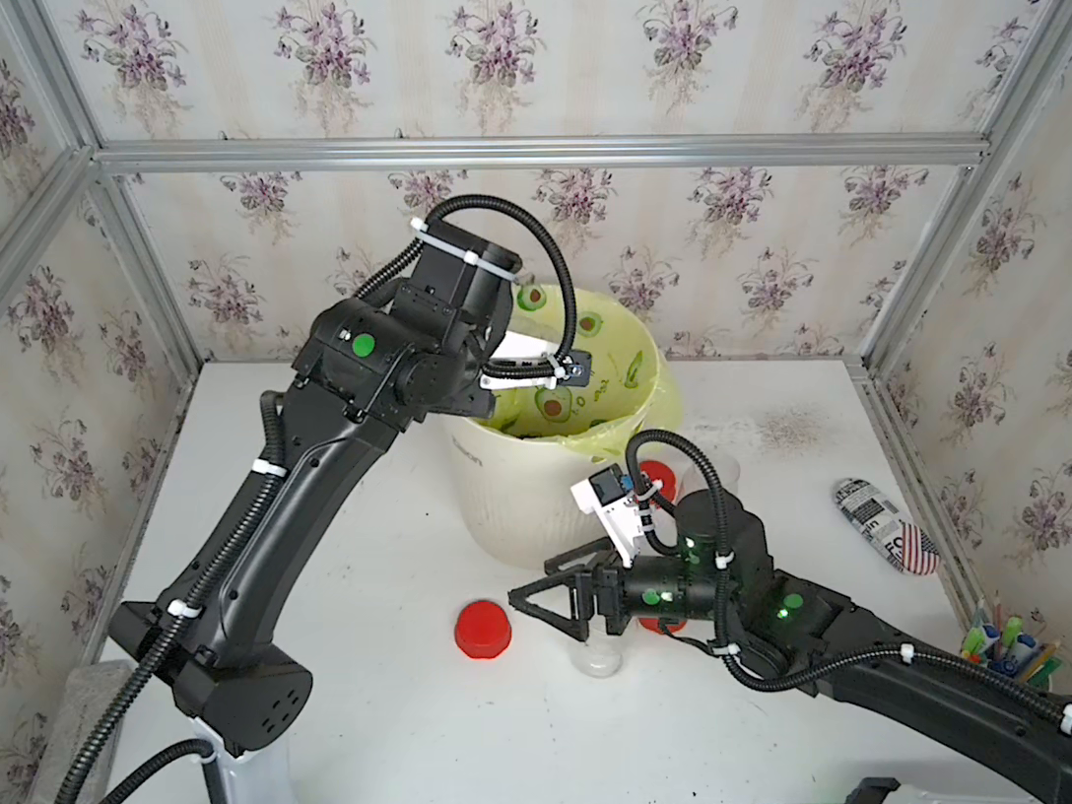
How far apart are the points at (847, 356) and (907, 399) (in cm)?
12.6
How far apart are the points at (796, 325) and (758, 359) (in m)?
0.09
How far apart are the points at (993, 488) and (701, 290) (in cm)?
51.3
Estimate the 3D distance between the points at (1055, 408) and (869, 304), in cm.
37.1
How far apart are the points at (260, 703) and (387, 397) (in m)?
0.21
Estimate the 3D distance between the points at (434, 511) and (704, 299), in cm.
56.9
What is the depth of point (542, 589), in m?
0.65
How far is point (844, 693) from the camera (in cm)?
54.8
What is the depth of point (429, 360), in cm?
46.2
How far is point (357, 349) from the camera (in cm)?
45.3
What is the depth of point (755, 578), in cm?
59.9
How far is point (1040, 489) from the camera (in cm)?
92.8
